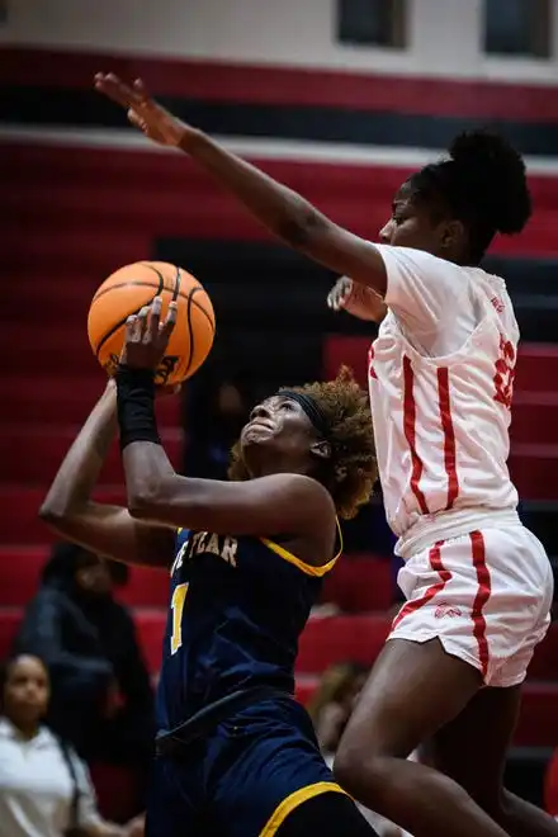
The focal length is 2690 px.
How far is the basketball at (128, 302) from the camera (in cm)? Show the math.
Edge pixels: (87, 323), (215, 323)
Real size ≈ 29.1 cm
Size in the image = 215 − 87 = 128 px
Depth = focal length × real size / size in the image = 2690 × 29.1 / 128 = 611.6 cm
